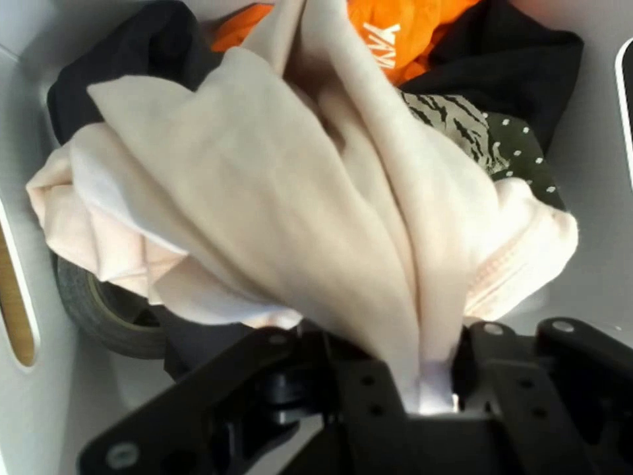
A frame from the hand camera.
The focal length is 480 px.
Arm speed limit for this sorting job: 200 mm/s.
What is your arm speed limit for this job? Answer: 200 mm/s
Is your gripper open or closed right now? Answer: Closed on something
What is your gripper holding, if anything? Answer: A pale pink cloth
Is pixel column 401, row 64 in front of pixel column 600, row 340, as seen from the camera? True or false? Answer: false
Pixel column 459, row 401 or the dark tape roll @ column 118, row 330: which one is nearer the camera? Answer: pixel column 459, row 401
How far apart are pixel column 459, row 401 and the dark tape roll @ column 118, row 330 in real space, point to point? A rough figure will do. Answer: 241 mm
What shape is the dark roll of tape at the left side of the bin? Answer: It is round, like a ring.
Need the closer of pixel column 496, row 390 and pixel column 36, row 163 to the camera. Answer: pixel column 496, row 390
